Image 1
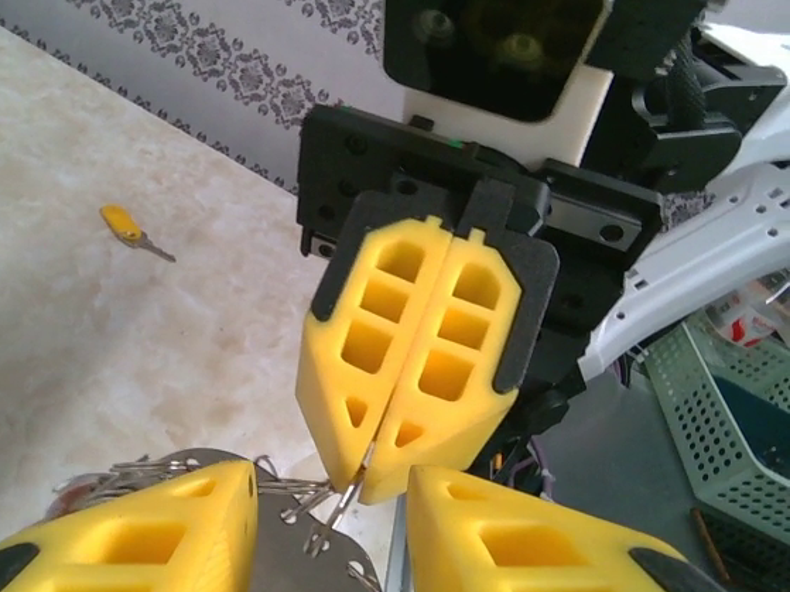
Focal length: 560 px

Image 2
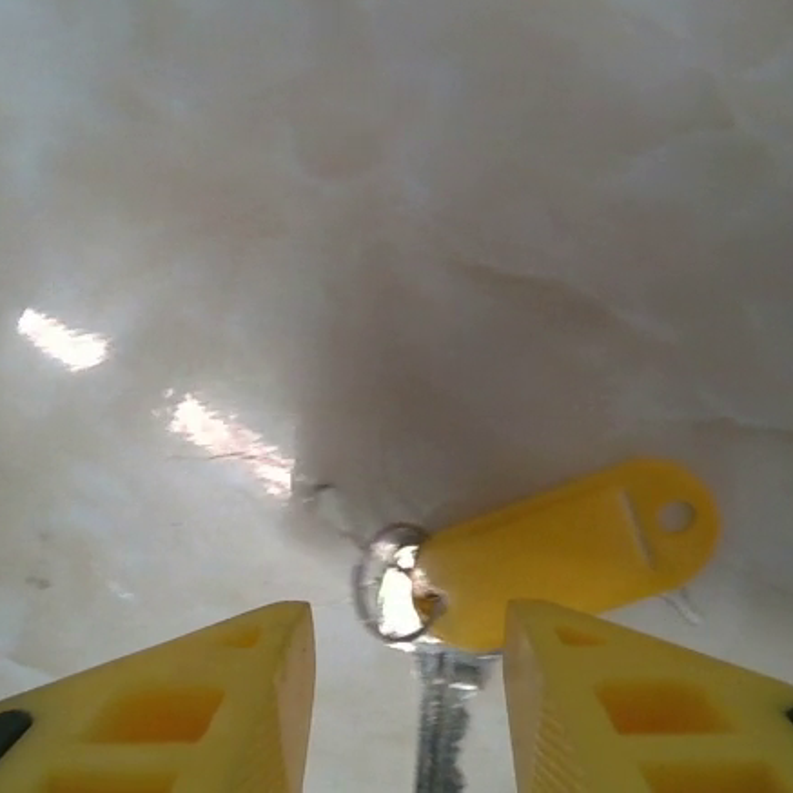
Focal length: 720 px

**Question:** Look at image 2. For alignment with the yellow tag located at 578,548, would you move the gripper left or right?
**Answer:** Right.

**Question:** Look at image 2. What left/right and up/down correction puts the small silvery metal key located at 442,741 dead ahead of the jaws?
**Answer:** Right 0.6 centimetres; down 4.0 centimetres.

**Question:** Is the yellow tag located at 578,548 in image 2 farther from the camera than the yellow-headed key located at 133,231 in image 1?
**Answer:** No.

